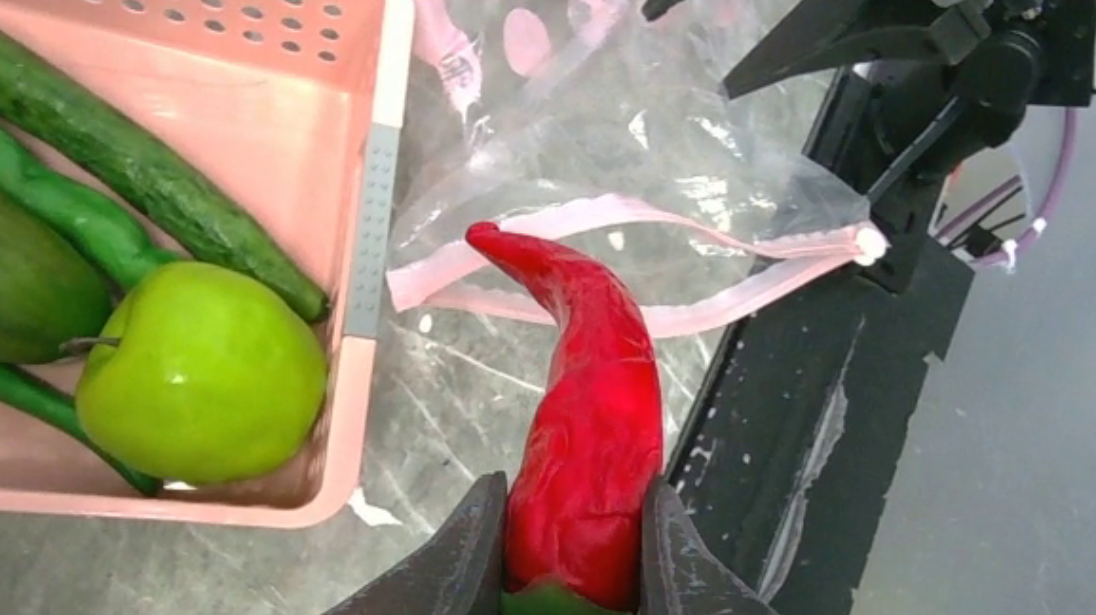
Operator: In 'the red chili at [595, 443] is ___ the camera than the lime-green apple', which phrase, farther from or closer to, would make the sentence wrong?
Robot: farther from
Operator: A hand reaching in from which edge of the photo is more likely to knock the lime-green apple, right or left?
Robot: left
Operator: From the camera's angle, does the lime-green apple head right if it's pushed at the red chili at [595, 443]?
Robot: yes
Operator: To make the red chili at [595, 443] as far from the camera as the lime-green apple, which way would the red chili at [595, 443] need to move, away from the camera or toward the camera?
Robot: away from the camera
